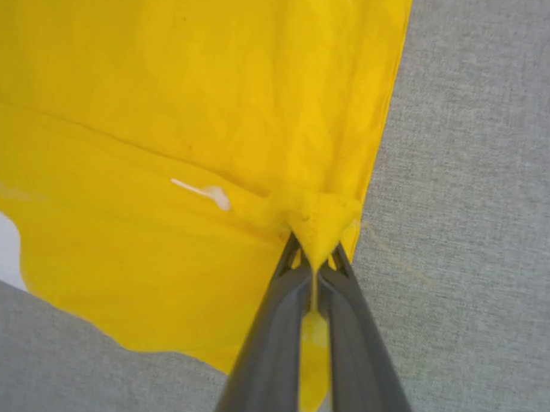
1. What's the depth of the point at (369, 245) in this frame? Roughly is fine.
12 centimetres.
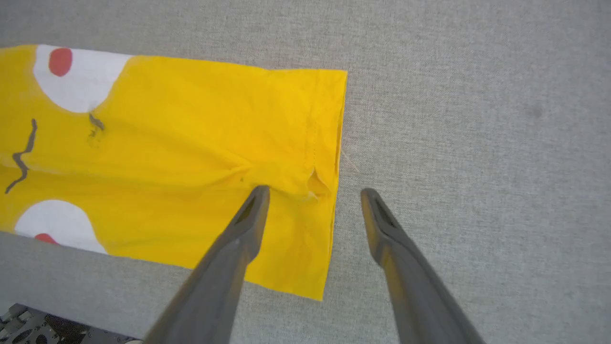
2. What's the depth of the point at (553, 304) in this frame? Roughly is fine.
14 centimetres.
